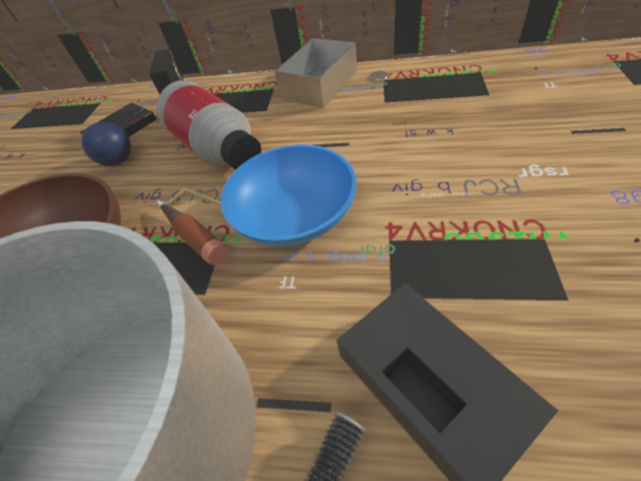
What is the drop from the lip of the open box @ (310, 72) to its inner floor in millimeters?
29
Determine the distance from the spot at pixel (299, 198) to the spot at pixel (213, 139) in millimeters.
83
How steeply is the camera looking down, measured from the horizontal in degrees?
50
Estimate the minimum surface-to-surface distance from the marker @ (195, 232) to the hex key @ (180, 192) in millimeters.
7
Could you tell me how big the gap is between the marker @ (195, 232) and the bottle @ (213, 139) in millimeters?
47
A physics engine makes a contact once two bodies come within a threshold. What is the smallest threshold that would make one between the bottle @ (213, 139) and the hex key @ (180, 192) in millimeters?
25
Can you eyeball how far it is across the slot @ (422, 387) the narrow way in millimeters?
18
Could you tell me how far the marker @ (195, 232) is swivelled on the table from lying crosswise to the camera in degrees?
44
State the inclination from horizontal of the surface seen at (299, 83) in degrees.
90
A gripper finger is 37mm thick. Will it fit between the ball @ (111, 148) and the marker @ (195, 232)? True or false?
True.
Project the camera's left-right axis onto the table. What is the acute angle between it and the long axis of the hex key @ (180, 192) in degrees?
31
